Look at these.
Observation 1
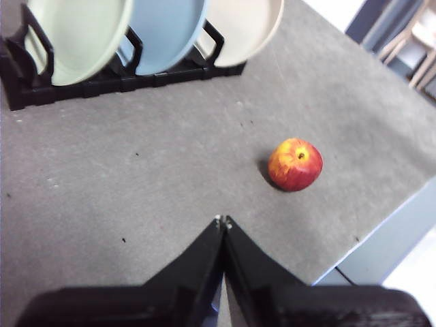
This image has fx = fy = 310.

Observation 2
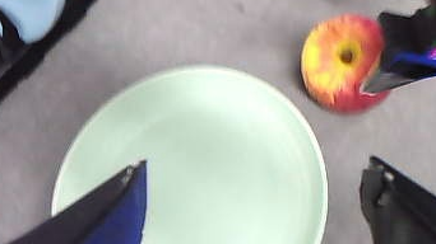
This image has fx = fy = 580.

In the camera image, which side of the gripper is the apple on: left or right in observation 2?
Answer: Right.
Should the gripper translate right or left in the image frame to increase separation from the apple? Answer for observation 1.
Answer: Left.
